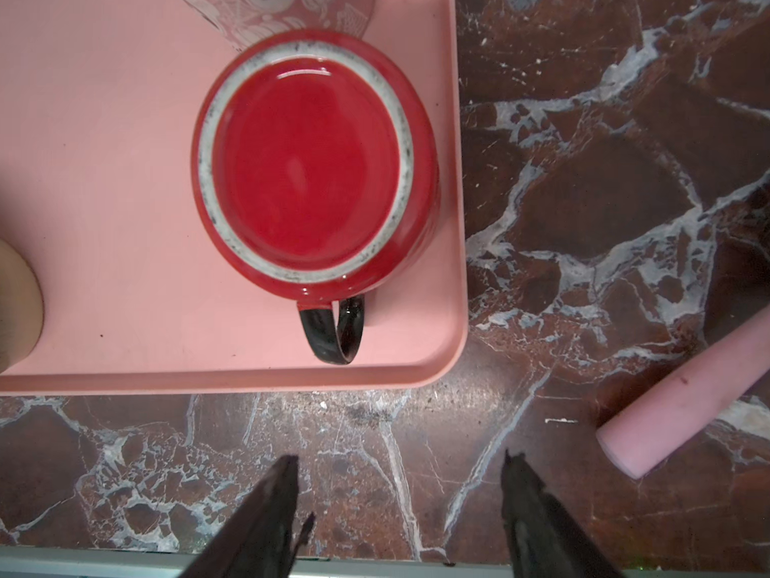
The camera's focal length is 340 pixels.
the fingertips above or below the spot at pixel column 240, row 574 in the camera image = above
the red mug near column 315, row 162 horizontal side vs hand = left
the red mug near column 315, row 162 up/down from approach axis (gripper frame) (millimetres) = 70 up
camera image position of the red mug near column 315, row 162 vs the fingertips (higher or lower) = higher
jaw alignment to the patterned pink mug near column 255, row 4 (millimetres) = 56 to the left, then 117 up
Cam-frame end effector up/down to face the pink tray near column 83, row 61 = up
